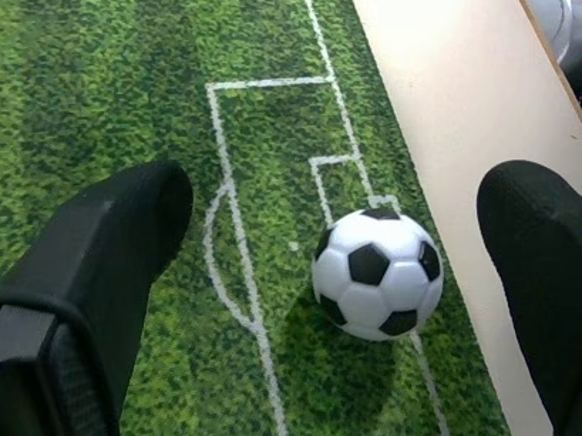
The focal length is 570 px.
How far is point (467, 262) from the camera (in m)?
0.115
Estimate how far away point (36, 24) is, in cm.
12.0
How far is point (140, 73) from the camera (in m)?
0.119
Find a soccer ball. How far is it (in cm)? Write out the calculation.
Pixel: (379, 271)
Edge pixels: (347, 216), (406, 333)
Span in pixels = √((406 - 347)² + (333 - 216)²) = 131 px
True span ≈ 2.1 cm
Depth = focal length · true span / span in pixels = 570 · 2.1 / 131 = 9.1 cm
